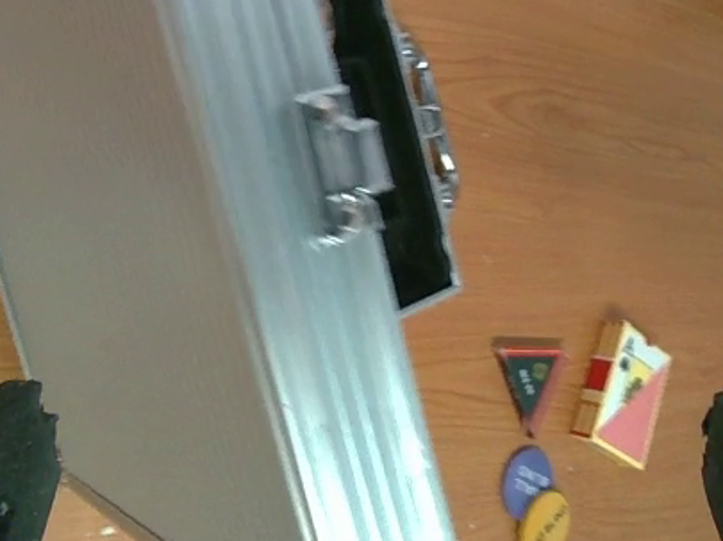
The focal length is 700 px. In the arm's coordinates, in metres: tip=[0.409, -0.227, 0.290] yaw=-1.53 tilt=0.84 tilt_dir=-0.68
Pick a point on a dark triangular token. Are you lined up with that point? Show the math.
Dark triangular token: at (532, 365)
Spot straight below the gripper: (220, 380)
Error right in the image ≈ 0.323 m
Error up in the image ≈ -0.038 m (as if seen from straight overhead; perspective puts the point's pixel above the landing spot)
Image right, in the arm's axes = (cos(yaw), sin(yaw)) = (cos(-1.53), sin(-1.53)) = (0.041, -0.999)
Image up, in the arm's axes = (-sin(yaw), cos(yaw)) = (0.999, 0.041)
Move = error right × image right + error up × image up = 0.323 × (0.041, -0.999) + (-0.038) × (0.999, 0.041) = (-0.025, -0.324) m
New position = tip + move = (0.409, -0.227) + (-0.025, -0.324) = (0.384, -0.551) m
Length of the move = √((-0.025)² + (-0.324)²) = 0.325 m
Lined up (within 0.02 m)? 0.325 ≥ 0.02, so no
